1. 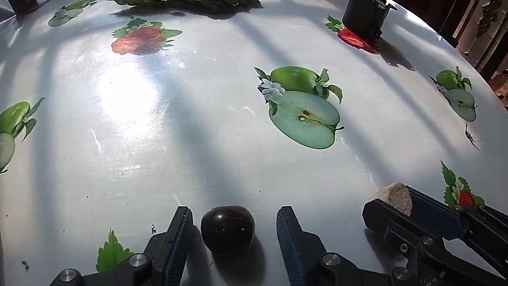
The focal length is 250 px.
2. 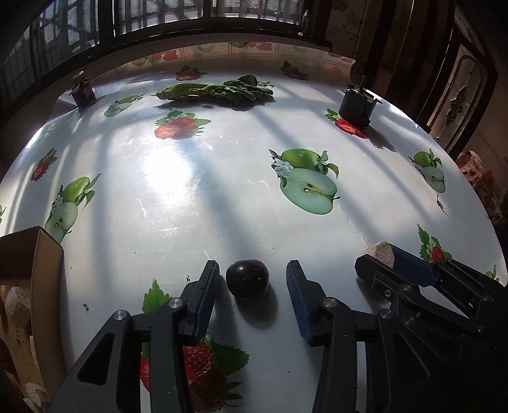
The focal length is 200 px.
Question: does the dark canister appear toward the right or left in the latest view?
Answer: Right.

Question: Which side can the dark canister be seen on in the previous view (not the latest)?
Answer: Right.

